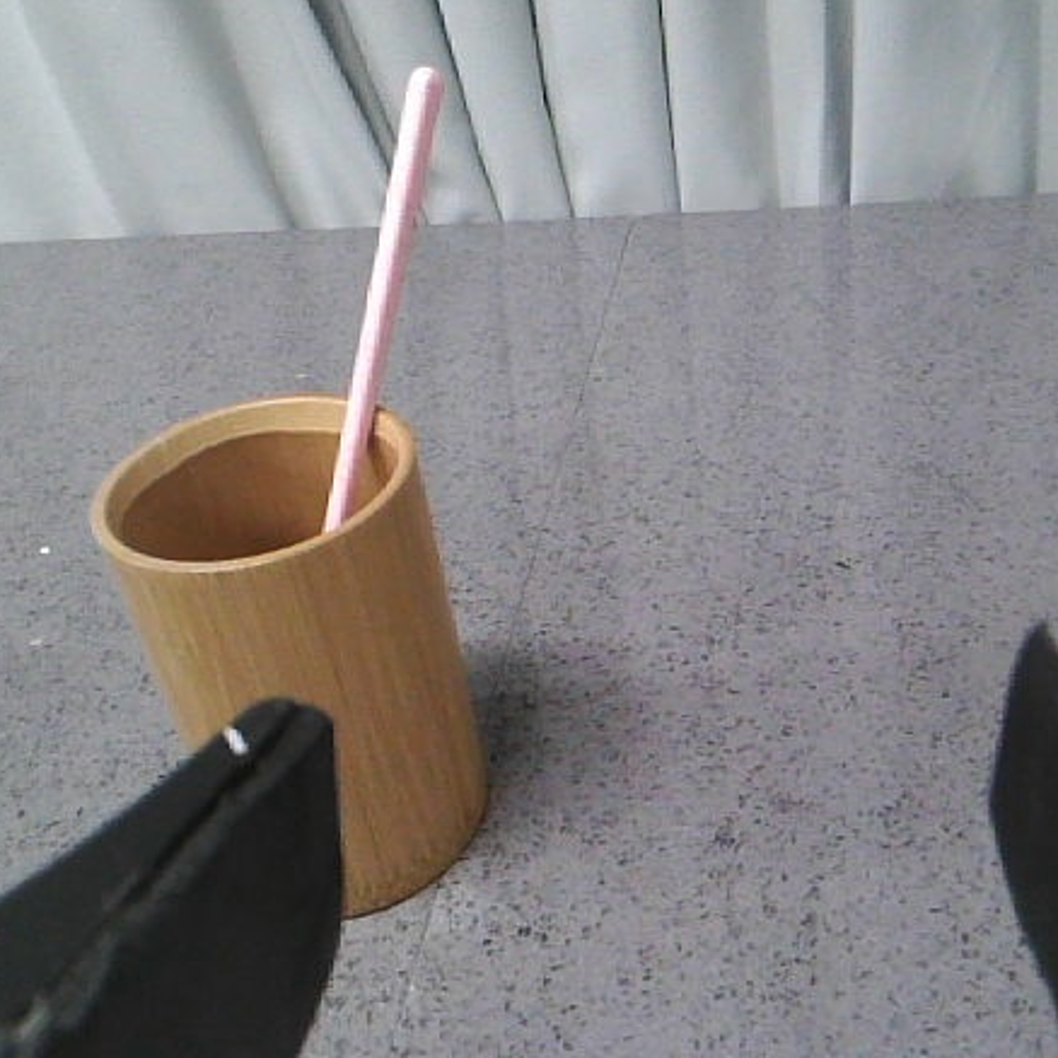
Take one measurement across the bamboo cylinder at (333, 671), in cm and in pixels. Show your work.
True size ≈ 14.9 cm
Endpoints: (220, 411), (425, 883)
Apparent size = √((425 − 220)² + (883 − 411)²) = 515 px
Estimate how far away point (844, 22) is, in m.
0.71
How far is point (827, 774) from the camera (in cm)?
37.4
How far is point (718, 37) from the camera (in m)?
0.71
